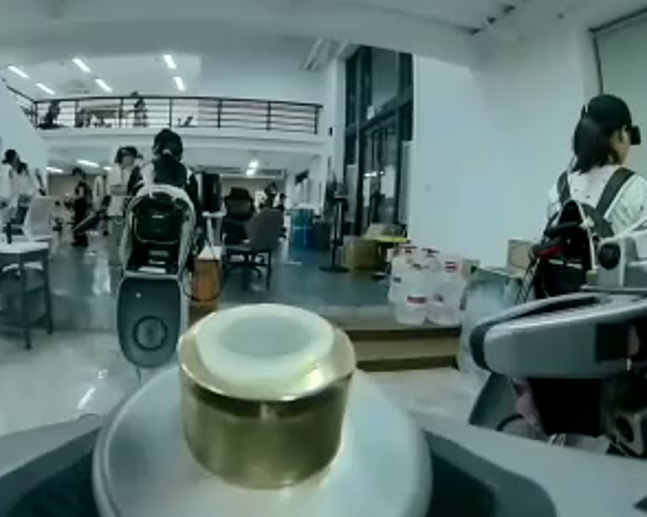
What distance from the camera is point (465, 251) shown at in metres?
3.45

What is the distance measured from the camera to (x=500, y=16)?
2496mm

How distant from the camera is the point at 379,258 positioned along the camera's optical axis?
4.80 metres

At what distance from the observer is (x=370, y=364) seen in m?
2.42

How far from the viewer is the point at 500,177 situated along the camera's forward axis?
2.93 metres

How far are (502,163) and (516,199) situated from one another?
36.0 cm

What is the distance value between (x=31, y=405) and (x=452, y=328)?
10.443 ft

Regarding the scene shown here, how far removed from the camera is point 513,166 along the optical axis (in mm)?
2762

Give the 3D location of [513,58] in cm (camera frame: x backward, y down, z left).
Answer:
(-255.2, -169.7, -172.7)

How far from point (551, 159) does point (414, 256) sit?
1392mm

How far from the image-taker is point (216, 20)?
231.4 centimetres

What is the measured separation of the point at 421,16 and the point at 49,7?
10.583ft

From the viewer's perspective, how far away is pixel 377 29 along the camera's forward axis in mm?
2654

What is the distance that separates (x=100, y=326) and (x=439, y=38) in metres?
4.10

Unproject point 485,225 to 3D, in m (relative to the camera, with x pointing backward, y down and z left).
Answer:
(-3.154, -0.305, -1.558)

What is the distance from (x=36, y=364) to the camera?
67.19 inches

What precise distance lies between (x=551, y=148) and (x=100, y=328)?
13.049ft

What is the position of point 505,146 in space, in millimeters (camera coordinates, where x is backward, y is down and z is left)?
(-2841, -980, -1658)
